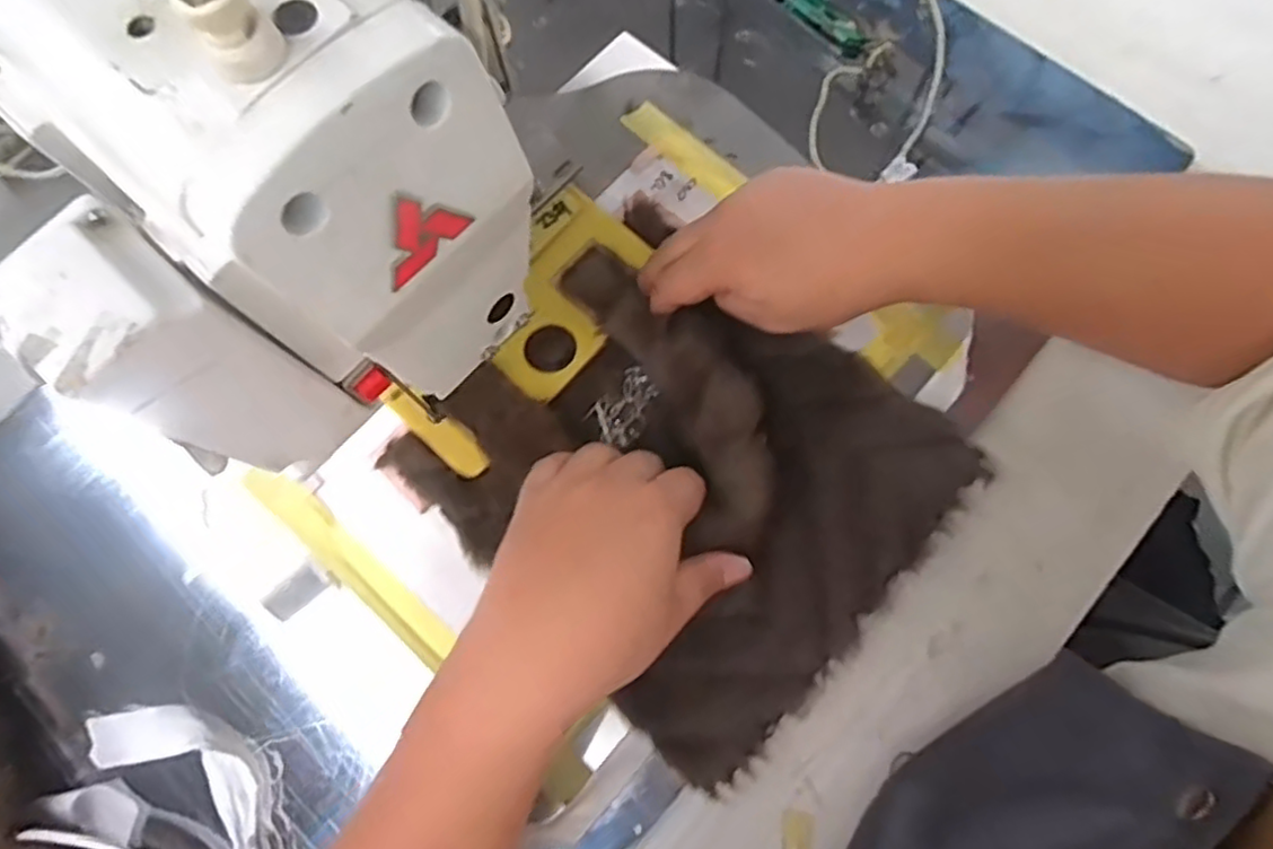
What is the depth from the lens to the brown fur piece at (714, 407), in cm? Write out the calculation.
Edges: (558, 278), (879, 602)
Physical span parallel to the image plane ≈ 25.5 cm
Span in pixels = √((879 - 558)² + (602 - 278)²) = 456 px
Focal length ≈ 720 px
Depth = focal length × physical span / span in pixels = 720 × 25.5 / 456 = 40.3 cm
